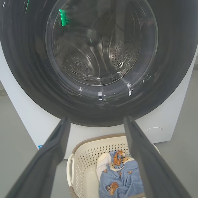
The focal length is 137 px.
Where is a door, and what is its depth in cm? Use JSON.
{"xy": [172, 82], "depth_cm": 38.8}
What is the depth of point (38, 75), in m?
0.36
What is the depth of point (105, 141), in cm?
53.0
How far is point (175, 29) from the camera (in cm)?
32.9
